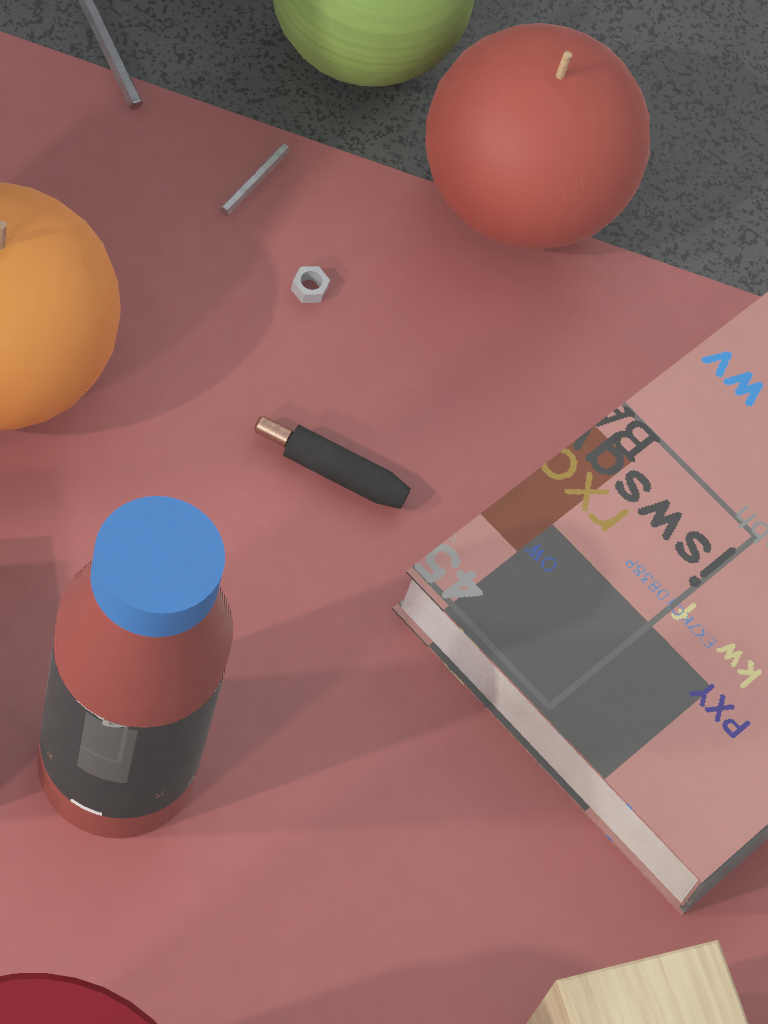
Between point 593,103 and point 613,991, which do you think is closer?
point 613,991

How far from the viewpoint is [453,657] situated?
785 millimetres

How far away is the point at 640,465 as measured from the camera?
79.9 cm

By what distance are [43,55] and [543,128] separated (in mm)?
161

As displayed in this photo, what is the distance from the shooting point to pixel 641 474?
0.797 m

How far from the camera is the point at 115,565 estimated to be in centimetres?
64.4

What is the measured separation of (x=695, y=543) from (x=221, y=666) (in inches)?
6.72

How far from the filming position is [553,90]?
31.82 inches

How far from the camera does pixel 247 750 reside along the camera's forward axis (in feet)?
2.514

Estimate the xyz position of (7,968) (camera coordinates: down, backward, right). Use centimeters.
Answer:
(11.8, -72.8, -9.7)

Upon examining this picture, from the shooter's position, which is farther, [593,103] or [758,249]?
[758,249]

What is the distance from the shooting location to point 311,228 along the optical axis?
2.779ft

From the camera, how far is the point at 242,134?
2.817 feet

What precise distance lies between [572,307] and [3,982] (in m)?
0.326

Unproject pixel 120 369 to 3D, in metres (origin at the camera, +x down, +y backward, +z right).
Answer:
(-0.041, -0.814, -0.076)

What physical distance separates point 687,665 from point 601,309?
131 mm

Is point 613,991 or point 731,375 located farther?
point 731,375
